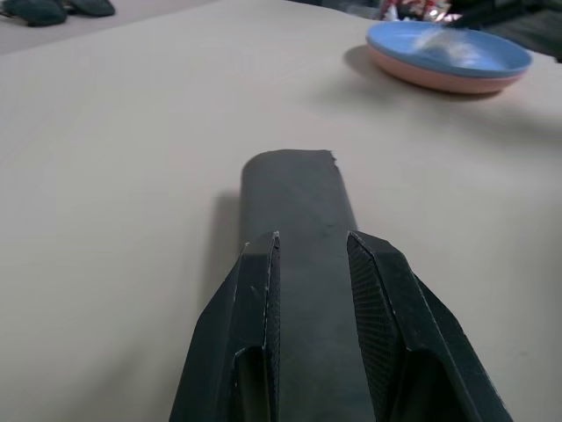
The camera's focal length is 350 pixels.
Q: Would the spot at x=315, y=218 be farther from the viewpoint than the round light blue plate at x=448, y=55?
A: No.
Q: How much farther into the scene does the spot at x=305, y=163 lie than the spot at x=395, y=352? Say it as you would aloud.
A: Thirteen centimetres.
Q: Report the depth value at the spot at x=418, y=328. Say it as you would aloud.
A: Six centimetres.
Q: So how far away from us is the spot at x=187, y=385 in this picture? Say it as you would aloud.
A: Six centimetres.
